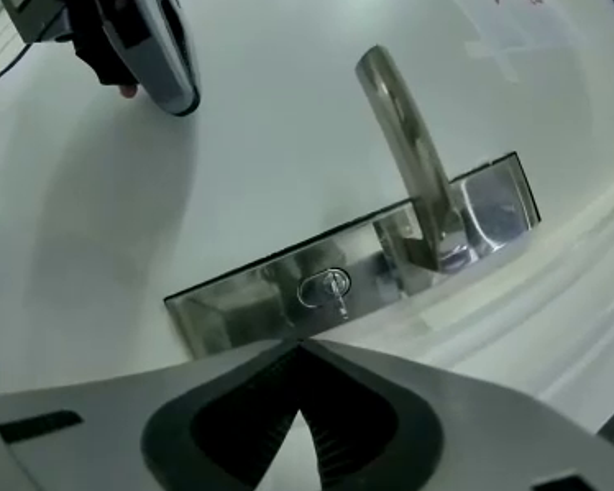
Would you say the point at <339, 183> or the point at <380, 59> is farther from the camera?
The point at <339, 183>.
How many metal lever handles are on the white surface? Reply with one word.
One
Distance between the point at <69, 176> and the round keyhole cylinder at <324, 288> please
About 270 millimeters.
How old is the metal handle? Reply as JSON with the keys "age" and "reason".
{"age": null, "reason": "The photo can't show how old the handle is."}
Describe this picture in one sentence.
A wrist or gripper camera looks at a white surface with a shiny metal door handle plate and lever on it, with part of a dark and grey device at the top left and the gripper at the bottom.
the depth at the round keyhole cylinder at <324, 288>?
About 184 millimeters.
